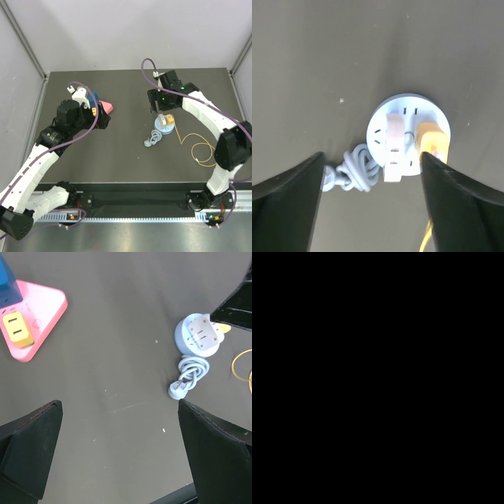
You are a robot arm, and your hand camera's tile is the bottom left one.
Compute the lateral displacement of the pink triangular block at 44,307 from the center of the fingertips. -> Left 12.7 cm
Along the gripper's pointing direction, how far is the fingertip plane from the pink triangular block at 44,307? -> 23.0 cm
